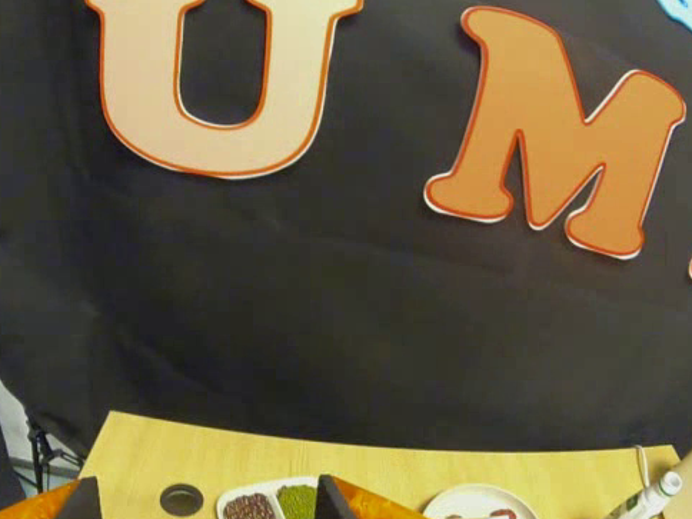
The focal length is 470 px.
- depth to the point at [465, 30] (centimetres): 45.0
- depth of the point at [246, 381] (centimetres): 69.8
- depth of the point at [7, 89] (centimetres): 49.2
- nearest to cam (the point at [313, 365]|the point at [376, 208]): point at [376, 208]
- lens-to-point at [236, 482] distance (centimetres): 50.2
